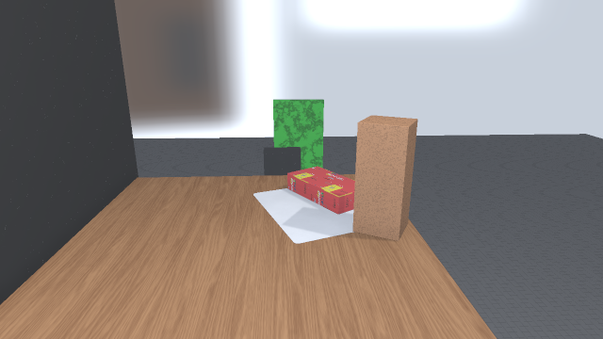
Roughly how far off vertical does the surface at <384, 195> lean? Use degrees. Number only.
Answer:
0
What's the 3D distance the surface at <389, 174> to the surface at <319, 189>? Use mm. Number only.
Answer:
257
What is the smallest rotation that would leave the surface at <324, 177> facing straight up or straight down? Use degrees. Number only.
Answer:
0
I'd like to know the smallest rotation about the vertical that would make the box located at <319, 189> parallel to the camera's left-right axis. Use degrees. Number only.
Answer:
53
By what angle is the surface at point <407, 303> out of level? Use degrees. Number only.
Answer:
0
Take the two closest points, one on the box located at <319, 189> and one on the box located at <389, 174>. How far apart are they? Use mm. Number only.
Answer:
45
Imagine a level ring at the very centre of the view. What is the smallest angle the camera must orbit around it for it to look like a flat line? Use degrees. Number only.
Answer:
18
